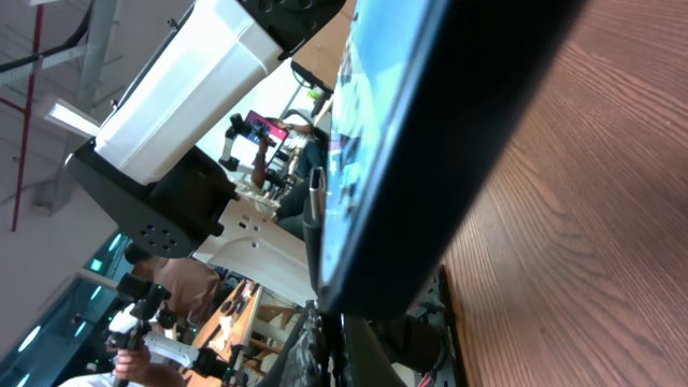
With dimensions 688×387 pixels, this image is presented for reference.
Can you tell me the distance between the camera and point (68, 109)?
3.058m

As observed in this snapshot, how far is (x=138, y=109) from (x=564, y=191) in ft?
1.599

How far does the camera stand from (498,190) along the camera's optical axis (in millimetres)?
566

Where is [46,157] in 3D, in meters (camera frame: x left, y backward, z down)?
(3.008, -3.529, -0.354)

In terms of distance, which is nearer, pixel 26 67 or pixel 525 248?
pixel 525 248

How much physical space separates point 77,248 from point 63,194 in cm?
64.4

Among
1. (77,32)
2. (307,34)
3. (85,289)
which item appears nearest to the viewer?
(307,34)

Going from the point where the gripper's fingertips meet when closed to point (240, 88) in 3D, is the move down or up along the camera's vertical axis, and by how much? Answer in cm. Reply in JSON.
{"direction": "up", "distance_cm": 10.3}

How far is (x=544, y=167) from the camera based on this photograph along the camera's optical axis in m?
0.506

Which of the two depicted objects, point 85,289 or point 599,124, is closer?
point 599,124

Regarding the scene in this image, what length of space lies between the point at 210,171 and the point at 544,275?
1.309 ft

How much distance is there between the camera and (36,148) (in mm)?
3405

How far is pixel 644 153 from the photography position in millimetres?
387

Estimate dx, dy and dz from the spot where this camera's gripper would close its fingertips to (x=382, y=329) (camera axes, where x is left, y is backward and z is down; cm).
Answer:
(-4.9, -31.4, 12.6)

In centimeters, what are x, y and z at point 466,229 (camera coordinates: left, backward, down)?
(-21.1, -58.6, 6.3)

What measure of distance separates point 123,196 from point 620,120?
56.3 cm

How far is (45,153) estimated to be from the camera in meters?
3.497

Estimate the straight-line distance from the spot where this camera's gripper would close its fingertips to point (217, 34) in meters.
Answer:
0.188

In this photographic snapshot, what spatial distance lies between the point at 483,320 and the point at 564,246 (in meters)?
0.140

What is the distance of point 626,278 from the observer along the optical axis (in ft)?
1.108

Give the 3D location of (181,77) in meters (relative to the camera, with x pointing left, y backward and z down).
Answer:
(0.106, -0.230, -0.076)

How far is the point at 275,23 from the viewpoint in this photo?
0.650 ft

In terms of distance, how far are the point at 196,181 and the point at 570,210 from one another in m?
0.436

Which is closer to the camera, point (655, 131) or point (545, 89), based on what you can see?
point (655, 131)

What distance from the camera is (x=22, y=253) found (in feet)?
11.798

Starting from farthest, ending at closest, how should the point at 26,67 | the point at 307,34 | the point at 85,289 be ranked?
the point at 85,289 > the point at 26,67 > the point at 307,34

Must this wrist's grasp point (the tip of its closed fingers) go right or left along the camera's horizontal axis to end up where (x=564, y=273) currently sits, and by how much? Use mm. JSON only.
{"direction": "right", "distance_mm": 256}
